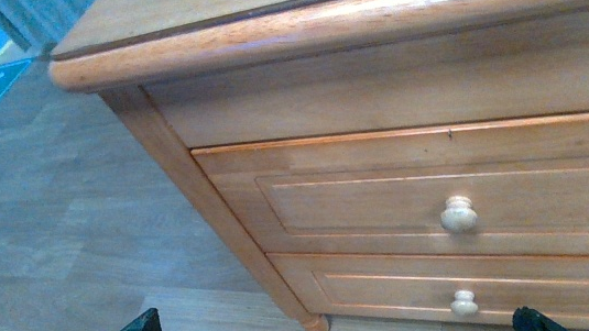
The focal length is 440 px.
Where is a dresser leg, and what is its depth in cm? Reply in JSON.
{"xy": [316, 326], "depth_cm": 61.7}
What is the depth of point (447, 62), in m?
0.221
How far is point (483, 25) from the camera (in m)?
0.199
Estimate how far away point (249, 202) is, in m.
0.370
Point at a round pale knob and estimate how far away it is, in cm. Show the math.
Pixel: (458, 219)
Edge pixels: (459, 196), (459, 232)
Size in the image = 232 - 196 = 36 px
Real size: about 2.5 cm
Depth = focal length * real size / size in the image = 440 * 2.5 / 36 = 30.6 cm
